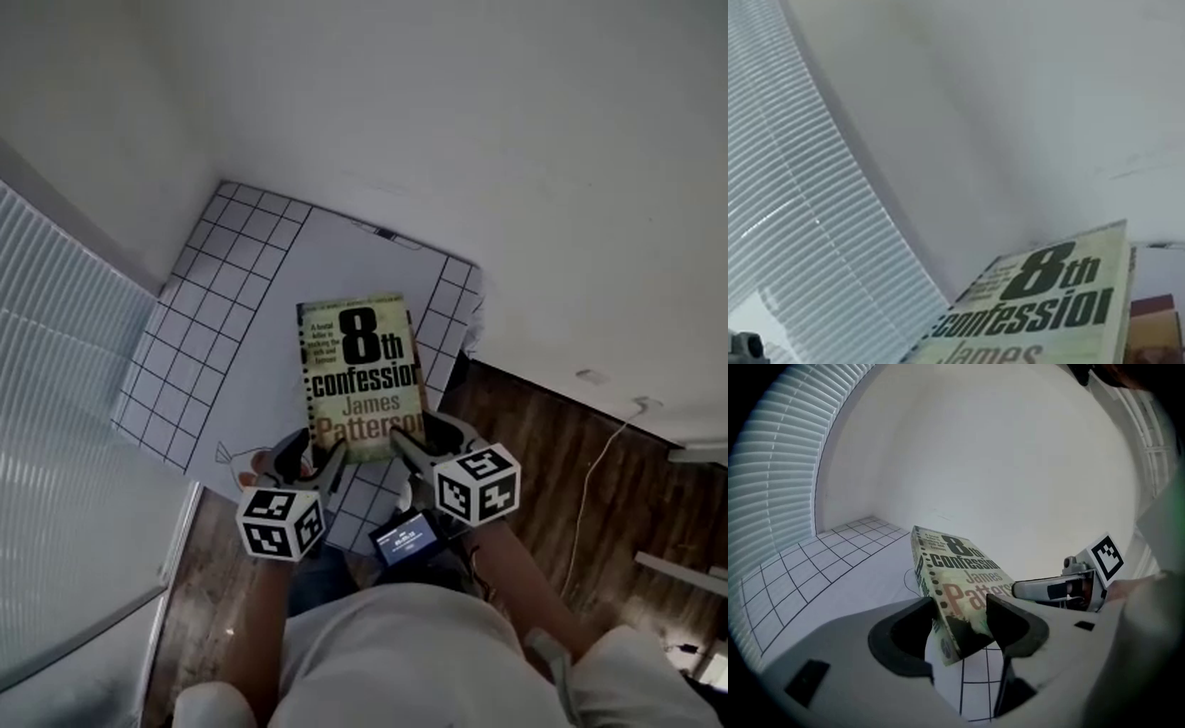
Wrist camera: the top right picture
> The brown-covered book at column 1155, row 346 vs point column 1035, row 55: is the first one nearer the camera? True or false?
True.
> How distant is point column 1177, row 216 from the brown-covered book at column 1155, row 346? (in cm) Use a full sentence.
The straight-line distance between the brown-covered book at column 1155, row 346 and point column 1177, row 216 is 23.5 centimeters.
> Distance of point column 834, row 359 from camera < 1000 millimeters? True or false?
True.
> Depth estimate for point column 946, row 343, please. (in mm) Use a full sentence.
Measured from the camera, point column 946, row 343 is 130 millimeters away.
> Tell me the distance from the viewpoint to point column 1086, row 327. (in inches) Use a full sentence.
The estimated depth of point column 1086, row 327 from the camera is 3.6 inches.
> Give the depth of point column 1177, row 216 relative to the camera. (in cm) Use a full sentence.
Measured from the camera, point column 1177, row 216 is 28.4 centimeters away.
